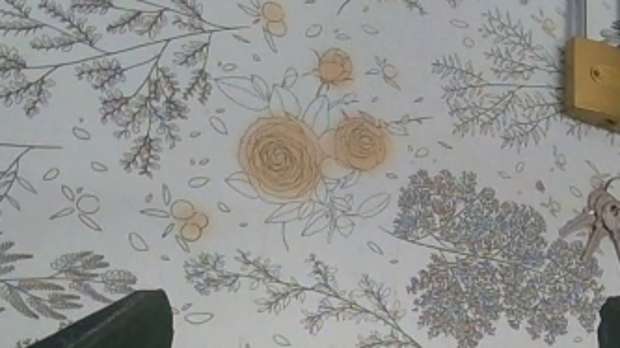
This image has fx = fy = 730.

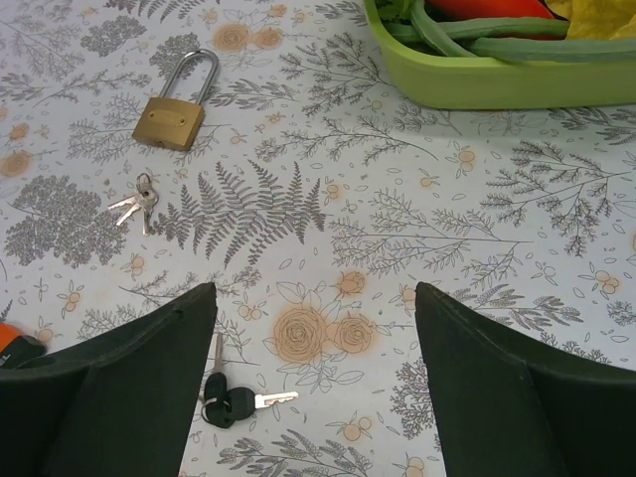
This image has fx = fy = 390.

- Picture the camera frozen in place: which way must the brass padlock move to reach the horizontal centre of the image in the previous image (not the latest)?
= left
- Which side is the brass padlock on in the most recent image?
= left
